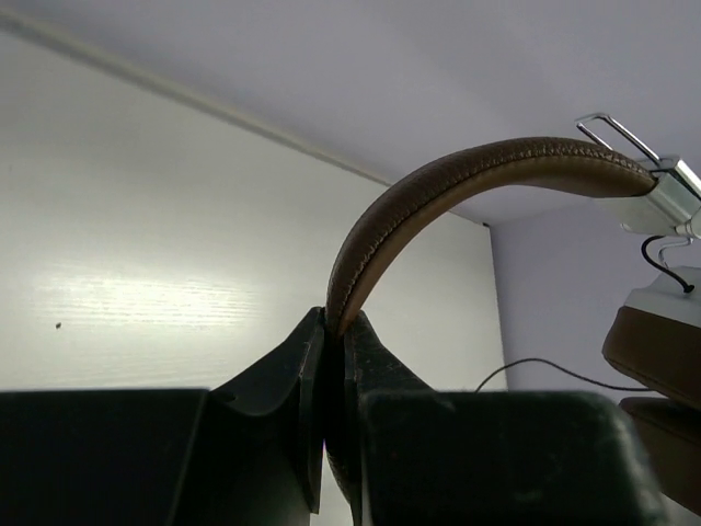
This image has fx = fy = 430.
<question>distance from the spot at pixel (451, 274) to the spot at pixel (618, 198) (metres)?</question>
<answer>Just about 0.705 m.</answer>
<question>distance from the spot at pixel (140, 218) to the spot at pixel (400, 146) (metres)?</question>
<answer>Just about 0.377 m.</answer>
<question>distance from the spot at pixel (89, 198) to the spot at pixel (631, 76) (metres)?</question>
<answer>Just about 0.608 m.</answer>
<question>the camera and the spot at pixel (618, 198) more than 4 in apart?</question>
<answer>yep</answer>
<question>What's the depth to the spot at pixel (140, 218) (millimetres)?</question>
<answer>Depth: 434 mm.</answer>
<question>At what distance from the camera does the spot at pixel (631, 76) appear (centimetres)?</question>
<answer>Looks like 50.0 cm.</answer>
